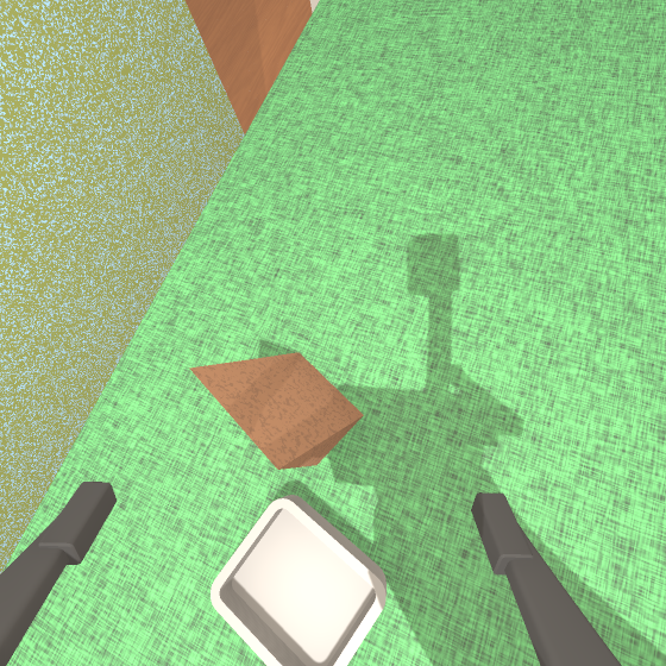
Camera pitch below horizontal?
70 degrees
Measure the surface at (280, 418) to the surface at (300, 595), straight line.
13.8 cm
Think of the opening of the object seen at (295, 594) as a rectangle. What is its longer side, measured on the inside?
8.5 cm
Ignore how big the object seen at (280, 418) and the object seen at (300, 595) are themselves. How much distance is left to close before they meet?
2.7 cm
